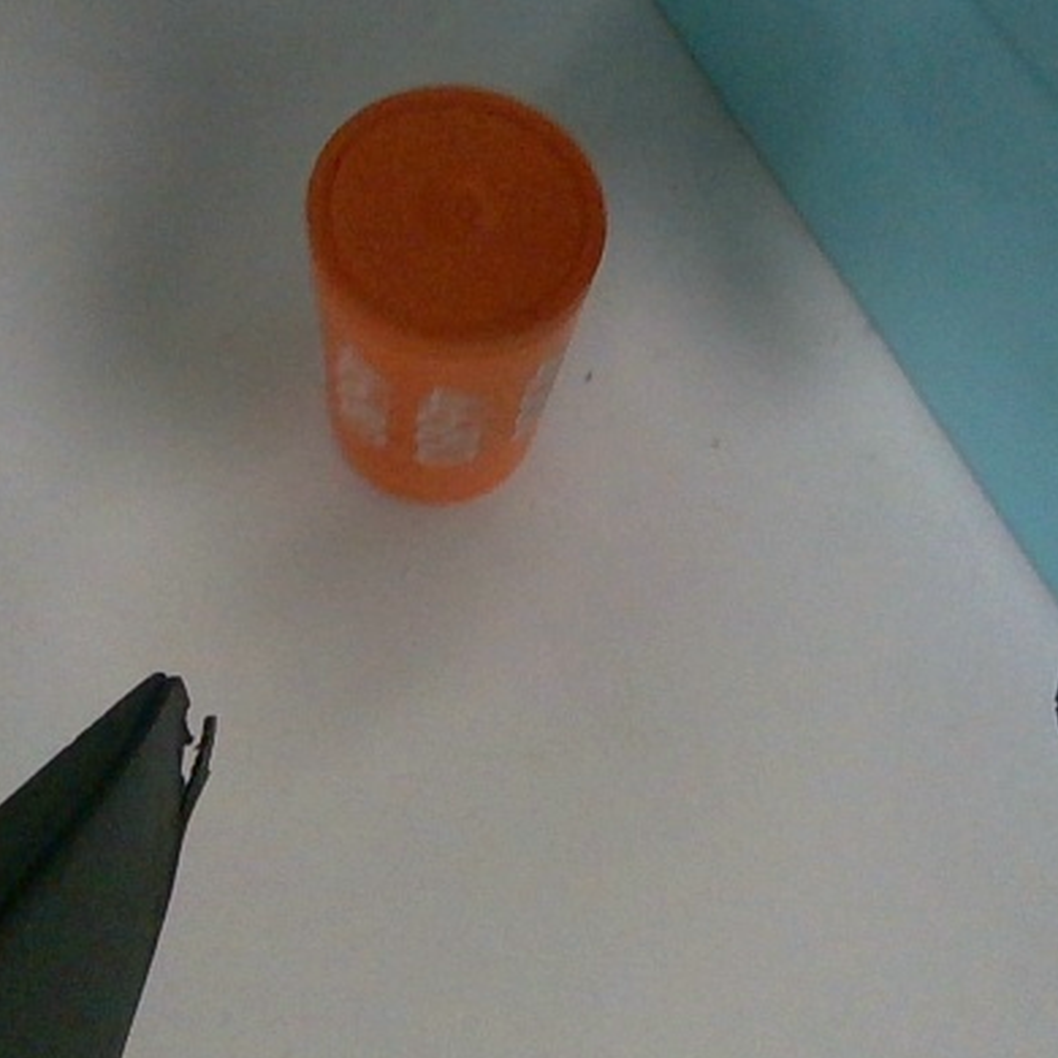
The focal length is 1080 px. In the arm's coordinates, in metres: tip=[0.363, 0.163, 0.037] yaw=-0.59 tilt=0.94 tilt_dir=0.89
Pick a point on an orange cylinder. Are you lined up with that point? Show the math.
Orange cylinder: pixel (454, 204)
Spot straight below the gripper: (448, 800)
Gap right in the image ~ -0.010 m
Gap up in the image ~ 0.080 m
Image right, in the arm's axes = (cos(yaw), sin(yaw)) = (cos(-0.59), sin(-0.59)) = (0.831, -0.556)
Image up, in the arm's axes = (-sin(yaw), cos(yaw)) = (0.556, 0.831)
Move = gap right * image right + gap up * image up = -0.010 * (0.831, -0.556) + 0.080 * (0.556, 0.831) = (0.036, 0.072) m
Target = tip + move = (0.363, 0.163) + (0.036, 0.072) = (0.399, 0.235) m
Length of the move = sqrt(0.036**2 + 0.072**2) = 0.080 m
Lined up (within 0.02 m)? 0.080 >= 0.02, so no
